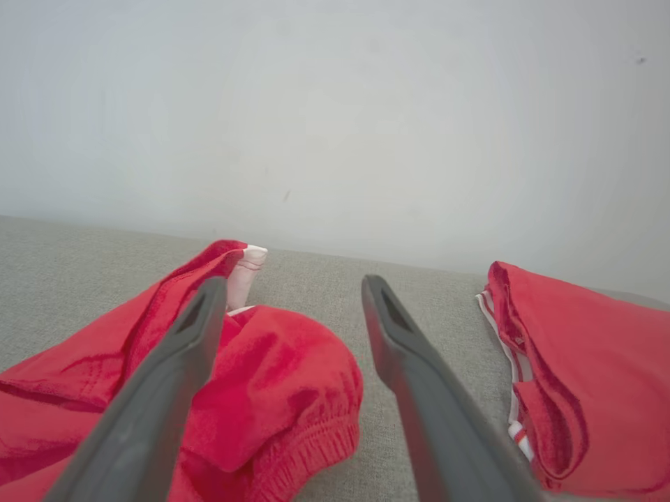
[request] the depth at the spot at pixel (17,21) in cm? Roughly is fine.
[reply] 44
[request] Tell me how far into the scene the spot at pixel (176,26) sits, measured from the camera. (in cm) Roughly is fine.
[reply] 43
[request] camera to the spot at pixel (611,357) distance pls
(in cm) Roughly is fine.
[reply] 22
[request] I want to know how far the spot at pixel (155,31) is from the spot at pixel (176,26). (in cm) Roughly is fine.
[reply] 3
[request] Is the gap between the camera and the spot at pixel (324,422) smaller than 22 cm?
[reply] yes
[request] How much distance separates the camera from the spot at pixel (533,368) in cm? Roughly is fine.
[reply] 22
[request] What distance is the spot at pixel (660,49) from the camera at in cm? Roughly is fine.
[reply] 39
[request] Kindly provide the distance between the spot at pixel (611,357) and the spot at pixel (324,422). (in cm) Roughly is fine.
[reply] 20
